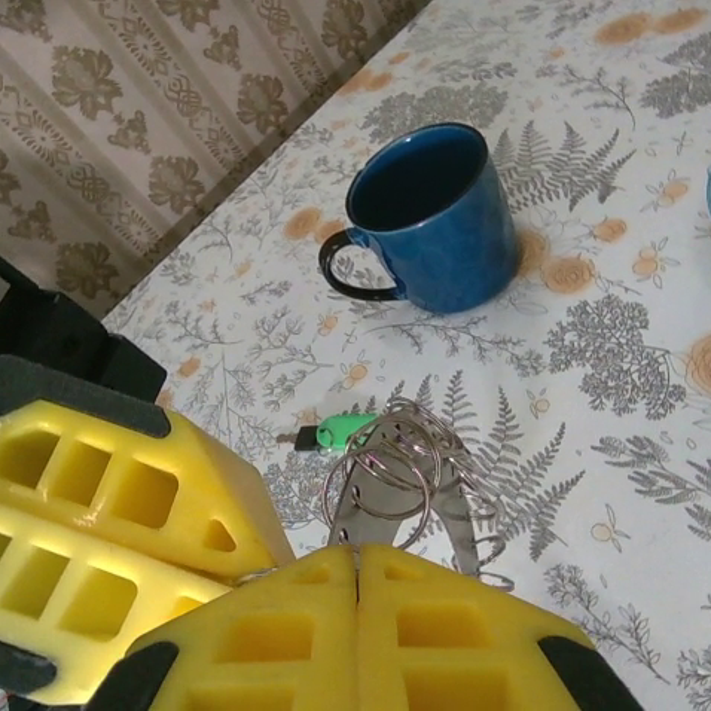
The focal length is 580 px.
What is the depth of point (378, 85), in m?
0.611
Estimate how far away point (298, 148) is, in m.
0.614
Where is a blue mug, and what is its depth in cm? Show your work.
Pixel: (439, 253)
Opposite edges: (321, 264), (505, 196)
Size in the image = sqrt((505 - 321)^2 + (264 - 196)^2) = 196 px
Actual size: about 11.3 cm
Depth = focal length * actual size / size in the image = 580 * 11.3 / 196 = 33.4 cm
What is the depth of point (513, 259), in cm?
36.0
